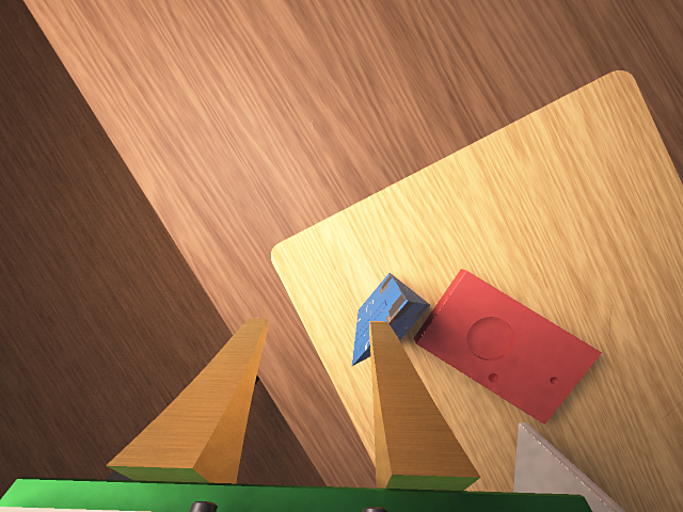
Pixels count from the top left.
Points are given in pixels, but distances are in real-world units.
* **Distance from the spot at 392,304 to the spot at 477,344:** 12 centimetres
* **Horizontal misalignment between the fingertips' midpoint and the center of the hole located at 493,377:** 15 centimetres
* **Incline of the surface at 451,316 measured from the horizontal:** 0°
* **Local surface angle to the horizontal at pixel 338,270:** 0°
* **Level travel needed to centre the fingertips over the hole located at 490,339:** 13 centimetres
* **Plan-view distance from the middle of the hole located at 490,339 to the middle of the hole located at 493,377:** 3 centimetres
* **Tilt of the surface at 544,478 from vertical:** 11°
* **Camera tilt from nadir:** 7°
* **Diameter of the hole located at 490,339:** 4 centimetres
